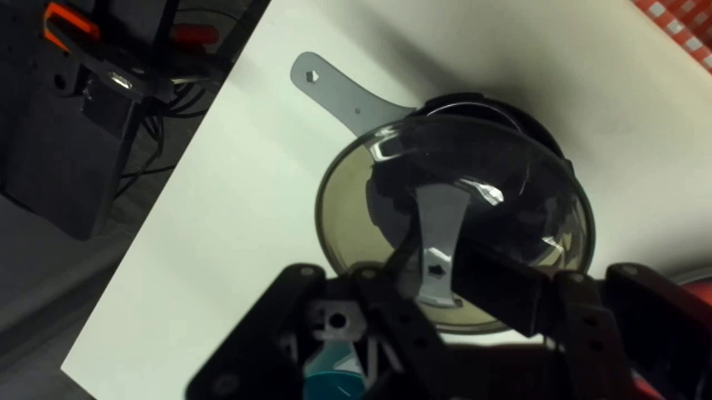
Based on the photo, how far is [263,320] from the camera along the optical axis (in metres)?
0.10

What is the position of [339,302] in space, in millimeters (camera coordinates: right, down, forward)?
(-6, 30, 119)

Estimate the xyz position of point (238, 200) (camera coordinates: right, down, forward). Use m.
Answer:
(-0.113, -0.001, 0.387)

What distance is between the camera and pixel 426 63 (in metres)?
0.30

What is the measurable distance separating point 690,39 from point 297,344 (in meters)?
0.20

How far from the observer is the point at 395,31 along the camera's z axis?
30.0 cm

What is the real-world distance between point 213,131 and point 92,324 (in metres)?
0.33

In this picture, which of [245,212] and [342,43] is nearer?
[342,43]

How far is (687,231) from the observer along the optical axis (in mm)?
298

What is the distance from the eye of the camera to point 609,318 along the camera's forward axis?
9.6 centimetres

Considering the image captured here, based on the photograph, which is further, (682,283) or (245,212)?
(245,212)

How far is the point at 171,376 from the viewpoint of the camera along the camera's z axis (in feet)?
1.65

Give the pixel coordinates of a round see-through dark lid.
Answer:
(500,167)

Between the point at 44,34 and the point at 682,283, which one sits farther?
the point at 44,34

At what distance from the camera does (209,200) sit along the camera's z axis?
0.40 metres

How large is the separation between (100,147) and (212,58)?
0.410 ft

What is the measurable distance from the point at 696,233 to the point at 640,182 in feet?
0.18

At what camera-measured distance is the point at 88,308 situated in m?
1.12
